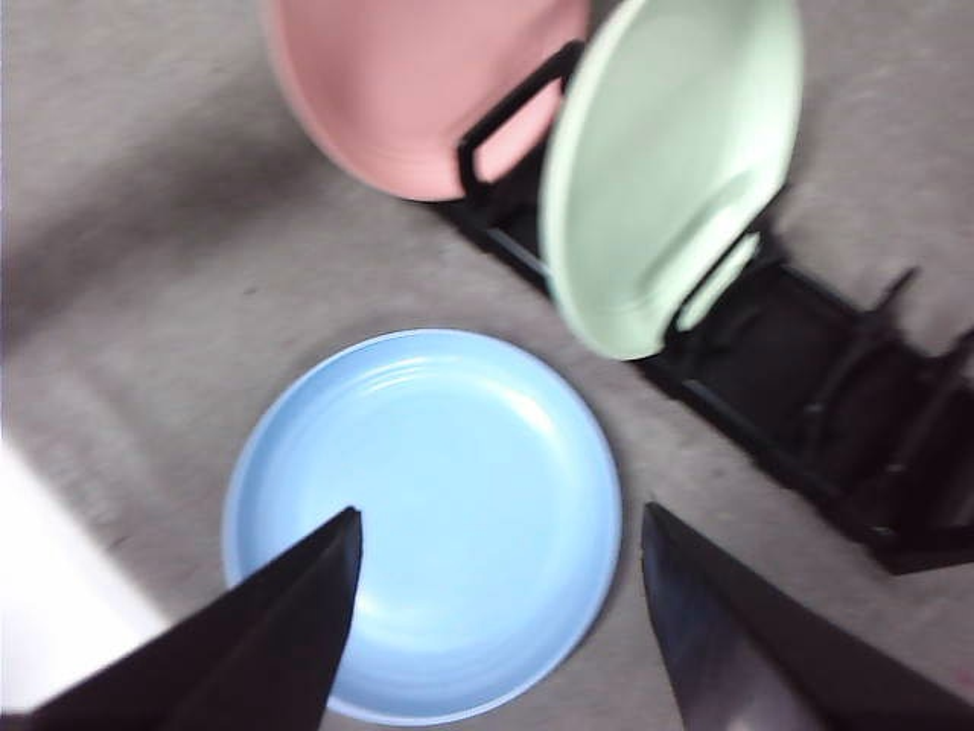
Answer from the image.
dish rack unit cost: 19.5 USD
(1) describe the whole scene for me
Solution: A light blue plate lies flat on a grey surface between two dark gripper fingers. Beside it is a black rack holding a pink plate and a pale green plate, with empty slots toward the right. There's also a bright white area at the lower left edge.
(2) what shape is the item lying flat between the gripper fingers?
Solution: It's round.
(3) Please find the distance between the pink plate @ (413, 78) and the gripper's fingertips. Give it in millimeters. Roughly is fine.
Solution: approx 358 mm
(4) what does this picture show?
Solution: A wrist-camera view of a gripper over a light blue plate, next to a black rack holding a pink plate and a pale green one.
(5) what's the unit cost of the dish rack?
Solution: The dish rack costs 19.5 USD per unit.
